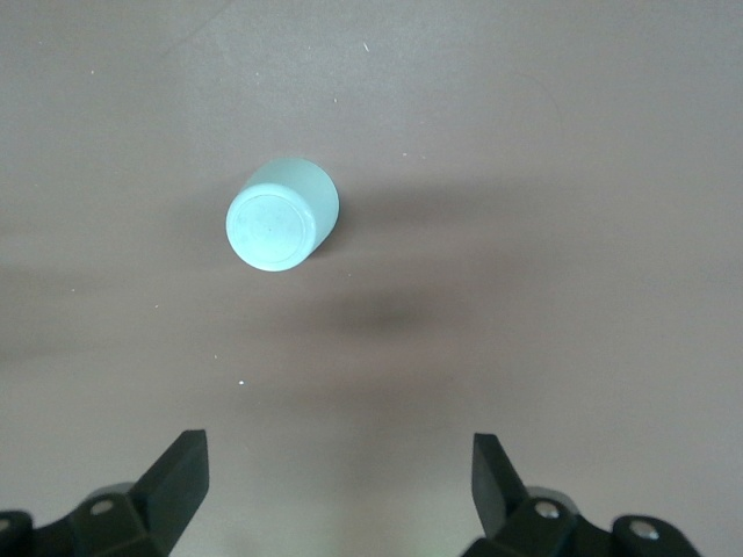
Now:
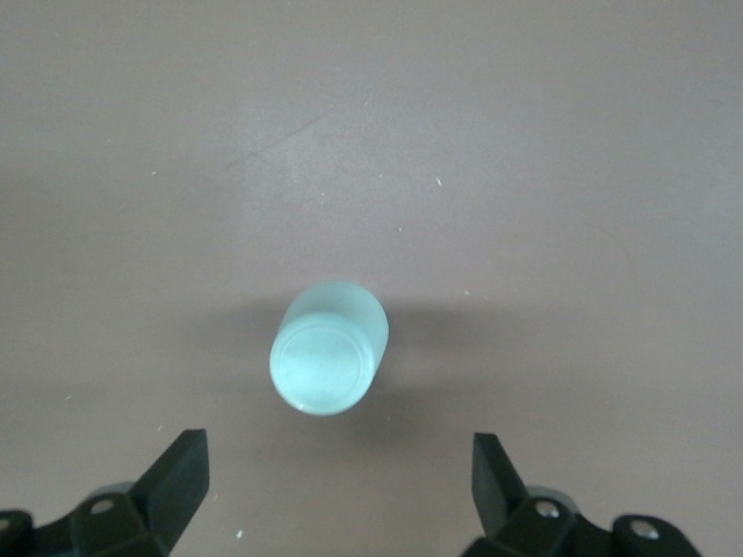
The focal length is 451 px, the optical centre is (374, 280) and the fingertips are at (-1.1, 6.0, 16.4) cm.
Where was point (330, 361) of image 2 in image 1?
[276, 226]
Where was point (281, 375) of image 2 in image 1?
[237, 241]
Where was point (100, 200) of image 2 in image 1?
[49, 106]
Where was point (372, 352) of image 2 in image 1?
[312, 214]
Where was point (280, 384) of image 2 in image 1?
[237, 249]
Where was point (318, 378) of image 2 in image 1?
[269, 241]
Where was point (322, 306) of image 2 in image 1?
[266, 179]
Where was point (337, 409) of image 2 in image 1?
[289, 265]
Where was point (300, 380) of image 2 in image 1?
[253, 244]
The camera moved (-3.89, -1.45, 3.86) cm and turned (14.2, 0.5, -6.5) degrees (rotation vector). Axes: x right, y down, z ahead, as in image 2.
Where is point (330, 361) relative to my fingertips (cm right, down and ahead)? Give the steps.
Match in image 1: (276, 226)
Lens distortion: small
Corrected for the turn = (276, 226) rotated by (-14.2, -0.5, 6.5) degrees = (272, 327)
Disparity in x = 272 − 330 = -58 px
Pixels from centre = 272 − 374 = -102 px
Depth = (focal length × move right − pixels from centre × move ahead) ÷ disparity = (451 × (-3.89) − (-102) × 3.86) ÷ (-58) = (-1754.39 − (-393.72)) ÷ (-58) = -1360.67 ÷ (-58) = 23.5 cm
Right of the camera = (x − centre x) × depth ÷ focal length = (330 − 374) × 23.5 ÷ 451 = -2.3 cm
Down from the camera = (y − centre y) × depth ÷ focal length = (361 − 280) × 23.5 ÷ 451 = 4.2 cm
Offset = (right, down, depth) − fingertips = (-2.3, 4.2, 23.5) − (-1.1, 6.0, 16.4) = (-1.2, -1.8, 7.1) cm
Between the fingers? no
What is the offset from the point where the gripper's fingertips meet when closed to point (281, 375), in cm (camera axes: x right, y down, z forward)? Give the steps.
Match in image 1: (237, 241)
Lens distortion: small
Corrected for the turn = (237, 241) rotated by (-14.2, -0.5, 6.5) degrees = (231, 338)
Disparity in x = 231 − 281 = -50 px
Pixels from centre = 231 − 374 = -143 px
Depth = (focal length × move right − pixels from centre × move ahead) ÷ disparity = (451 × (-3.89) − (-143) × 3.86) ÷ (-50) = (-1754.39 − (-551.98)) ÷ (-50) = -1202.41 ÷ (-50) = 24.0 cm
Right of the camera = (x − centre x) × depth ÷ focal length = (281 − 374) × 24.0 ÷ 451 = -4.9 cm
Down from the camera = (y − centre y) × depth ÷ focal length = (375 − 280) × 24.0 ÷ 451 = 5.1 cm
Offset = (right, down, depth) − fingertips = (-4.9, 5.1, 24.0) − (-1.1, 6.0, 16.4) = (-3.8, -0.9, 7.6) cm
Between the fingers? no
